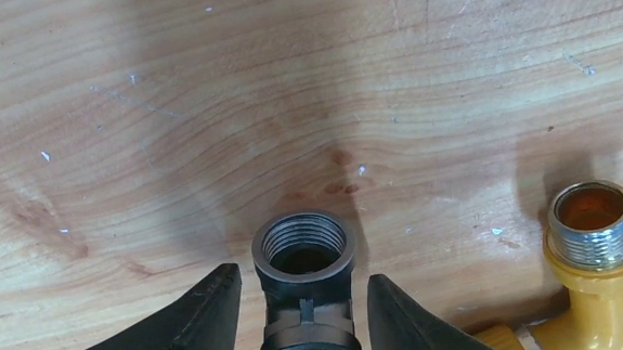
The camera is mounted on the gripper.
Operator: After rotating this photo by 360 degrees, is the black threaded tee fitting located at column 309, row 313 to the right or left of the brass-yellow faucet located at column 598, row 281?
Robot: left
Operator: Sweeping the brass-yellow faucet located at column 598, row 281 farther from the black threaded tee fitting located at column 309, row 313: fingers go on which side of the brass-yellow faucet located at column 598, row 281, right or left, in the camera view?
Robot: left
